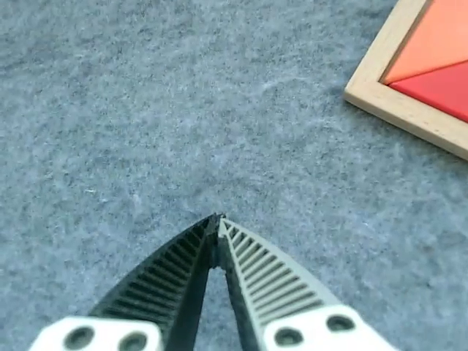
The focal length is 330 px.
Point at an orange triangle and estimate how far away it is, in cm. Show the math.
Pixel: (437, 44)
Opposite edges: (412, 33), (459, 62)
Apparent span = sqrt((459 - 412)^2 + (62 - 33)^2) = 55 px
Physical span ≈ 2.1 cm
Depth = focal length * physical span / apparent span = 330 * 2.1 / 55 = 12.6 cm
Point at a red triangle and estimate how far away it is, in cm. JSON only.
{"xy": [441, 88], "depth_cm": 12.5}
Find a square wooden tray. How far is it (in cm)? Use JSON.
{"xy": [413, 116], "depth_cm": 12.7}
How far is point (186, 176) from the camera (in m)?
0.151
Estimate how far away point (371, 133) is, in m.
0.137
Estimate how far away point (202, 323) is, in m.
0.138
